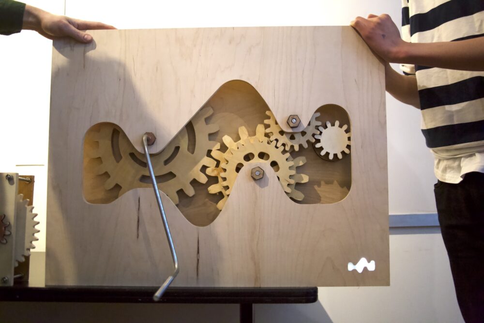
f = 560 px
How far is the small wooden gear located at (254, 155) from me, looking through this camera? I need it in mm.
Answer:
1252 mm.
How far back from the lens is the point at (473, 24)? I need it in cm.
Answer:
125.9 cm.
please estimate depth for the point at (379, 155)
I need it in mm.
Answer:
1210 mm.
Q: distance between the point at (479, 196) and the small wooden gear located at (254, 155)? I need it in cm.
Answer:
50.0 cm.
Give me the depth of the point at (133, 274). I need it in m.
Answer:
1.197 m.
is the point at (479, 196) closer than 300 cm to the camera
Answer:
Yes.
